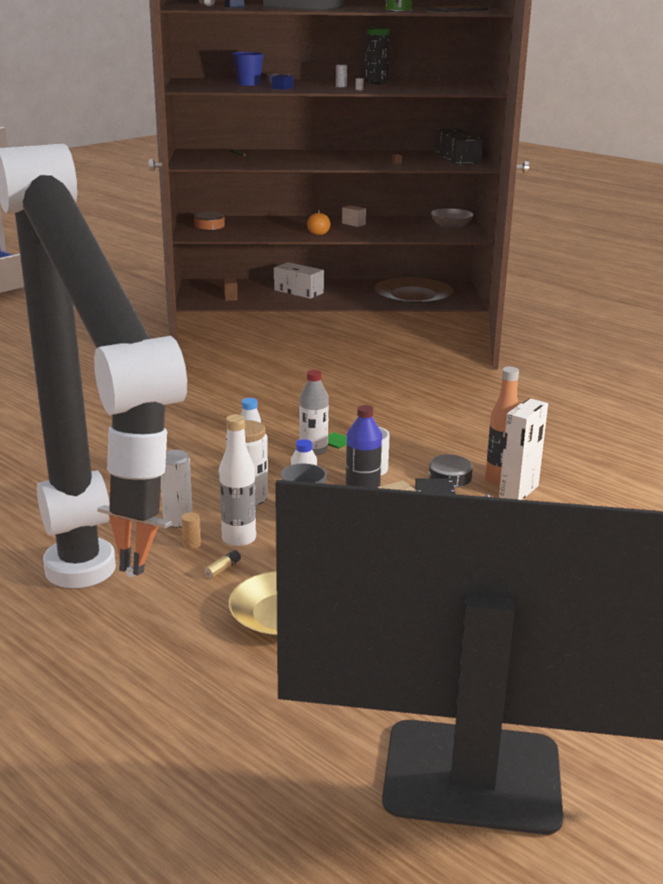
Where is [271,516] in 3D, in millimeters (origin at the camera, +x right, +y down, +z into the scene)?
(-110, 137, 1905)

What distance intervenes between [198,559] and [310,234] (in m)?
1.40

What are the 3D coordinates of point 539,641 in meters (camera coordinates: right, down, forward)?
(0.243, 0.234, 1.216)

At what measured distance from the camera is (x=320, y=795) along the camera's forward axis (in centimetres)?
129.2

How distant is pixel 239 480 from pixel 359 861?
72.2cm

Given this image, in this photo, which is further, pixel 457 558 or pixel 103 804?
pixel 103 804

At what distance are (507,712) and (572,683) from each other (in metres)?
0.09

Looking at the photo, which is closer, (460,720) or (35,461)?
(460,720)

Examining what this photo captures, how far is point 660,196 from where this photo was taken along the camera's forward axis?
431.1 centimetres

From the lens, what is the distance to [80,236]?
139.1 centimetres

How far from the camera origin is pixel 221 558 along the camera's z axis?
173.6 cm

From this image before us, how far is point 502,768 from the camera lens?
132.4 cm

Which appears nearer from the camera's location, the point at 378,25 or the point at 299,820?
the point at 299,820

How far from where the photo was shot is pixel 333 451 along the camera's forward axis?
214.7 centimetres

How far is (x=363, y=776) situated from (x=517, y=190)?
3474 mm

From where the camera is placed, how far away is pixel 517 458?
6.319ft

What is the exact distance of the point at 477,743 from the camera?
126.2cm
